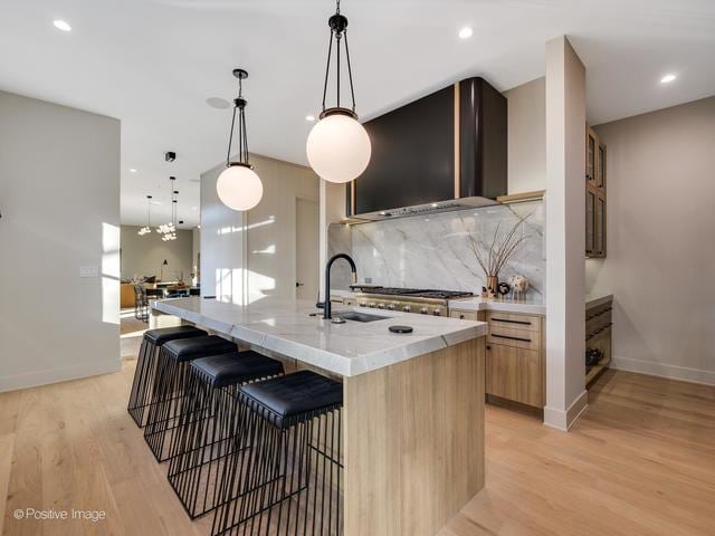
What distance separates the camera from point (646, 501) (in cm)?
167

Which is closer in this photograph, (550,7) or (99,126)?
(550,7)

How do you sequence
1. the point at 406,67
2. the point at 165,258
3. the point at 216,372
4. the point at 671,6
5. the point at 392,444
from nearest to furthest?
1. the point at 392,444
2. the point at 216,372
3. the point at 671,6
4. the point at 406,67
5. the point at 165,258

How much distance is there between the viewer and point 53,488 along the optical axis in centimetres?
178

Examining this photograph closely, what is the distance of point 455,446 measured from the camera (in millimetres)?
1565

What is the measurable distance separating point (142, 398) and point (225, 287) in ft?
8.26

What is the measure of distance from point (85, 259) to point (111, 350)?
3.39ft

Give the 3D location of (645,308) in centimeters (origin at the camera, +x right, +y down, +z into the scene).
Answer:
(310, 44, 360)

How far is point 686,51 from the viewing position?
8.35 feet

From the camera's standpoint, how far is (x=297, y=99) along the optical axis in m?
3.40

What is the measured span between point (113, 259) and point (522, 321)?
4.22 meters

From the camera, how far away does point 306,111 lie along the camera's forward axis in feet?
12.0

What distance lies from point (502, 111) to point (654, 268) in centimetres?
235

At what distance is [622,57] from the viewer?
8.63ft

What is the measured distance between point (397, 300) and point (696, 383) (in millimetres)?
3042

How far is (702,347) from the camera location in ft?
10.8

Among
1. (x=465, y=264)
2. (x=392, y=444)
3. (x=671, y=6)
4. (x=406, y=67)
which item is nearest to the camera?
(x=392, y=444)

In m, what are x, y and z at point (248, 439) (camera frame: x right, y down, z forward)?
(-0.73, 1.14, 2.23)

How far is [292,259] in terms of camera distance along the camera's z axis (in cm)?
529

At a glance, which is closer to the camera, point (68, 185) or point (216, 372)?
point (216, 372)

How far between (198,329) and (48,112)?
291cm

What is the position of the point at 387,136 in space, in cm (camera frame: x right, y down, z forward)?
(31, -139, 354)

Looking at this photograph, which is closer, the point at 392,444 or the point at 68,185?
the point at 392,444
